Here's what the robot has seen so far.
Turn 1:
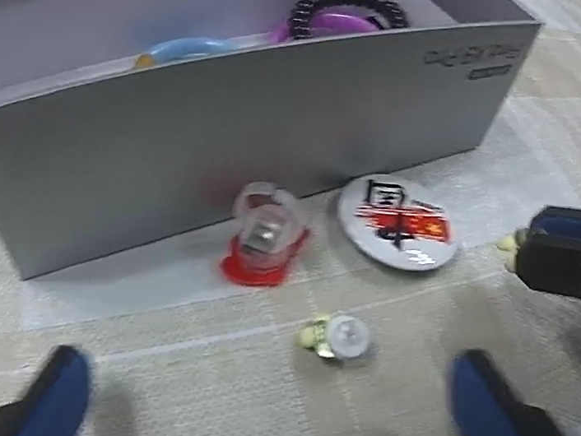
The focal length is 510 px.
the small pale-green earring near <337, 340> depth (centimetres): 13.0
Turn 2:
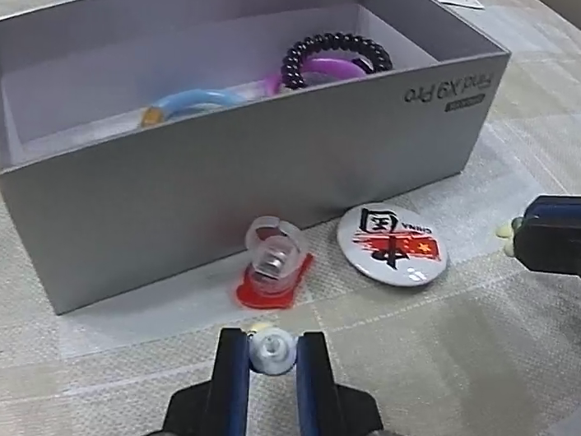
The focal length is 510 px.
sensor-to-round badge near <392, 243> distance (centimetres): 17.7
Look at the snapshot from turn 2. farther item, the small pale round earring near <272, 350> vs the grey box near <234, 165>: grey box
